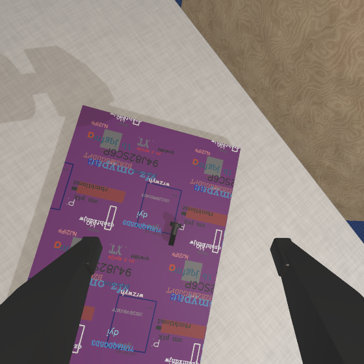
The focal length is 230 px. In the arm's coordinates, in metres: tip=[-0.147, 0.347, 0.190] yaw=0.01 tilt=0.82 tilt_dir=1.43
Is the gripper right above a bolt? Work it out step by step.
Bolt: at (173, 232)
Where the gripper would land if lowered vertically: (168, 228)
Gap right in the image ≈ 0.005 m
Gap up in the image ≈ -0.003 m
Image right, in the arm's axes = (cos(yaw), sin(yaw)) = (cos(0.01), sin(0.01)) = (1.000, 0.010)
Image up, in the arm's axes = (-sin(yaw), cos(yaw)) = (-0.010, 1.000)
Move = gap right × image right + gap up × image up = 0.005 × (1.000, 0.010) + (-0.003) × (-0.010, 1.000) = (0.005, -0.003) m
New position = tip + move = (-0.147, 0.347) + (0.005, -0.003) = (-0.142, 0.344) m
Distance to move = √(0.005² + (-0.003)²) = 0.006 m
Lined up (within 0.02 m)? 0.006 < 0.02, so yes
